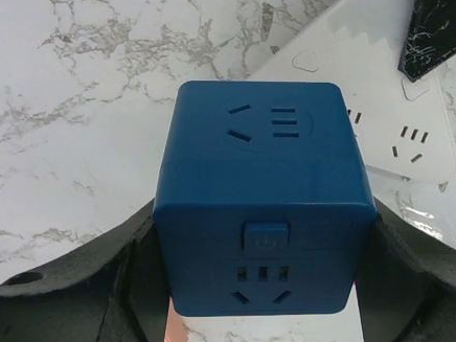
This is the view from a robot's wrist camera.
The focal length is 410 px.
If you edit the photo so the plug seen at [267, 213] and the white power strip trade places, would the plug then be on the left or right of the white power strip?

Right

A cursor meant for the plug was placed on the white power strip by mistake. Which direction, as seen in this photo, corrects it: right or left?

Left

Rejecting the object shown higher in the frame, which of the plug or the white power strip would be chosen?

The plug

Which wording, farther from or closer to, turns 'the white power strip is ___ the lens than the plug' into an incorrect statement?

Closer to

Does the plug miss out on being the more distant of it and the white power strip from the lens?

Yes

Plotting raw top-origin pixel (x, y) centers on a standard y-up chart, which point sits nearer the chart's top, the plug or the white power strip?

The plug

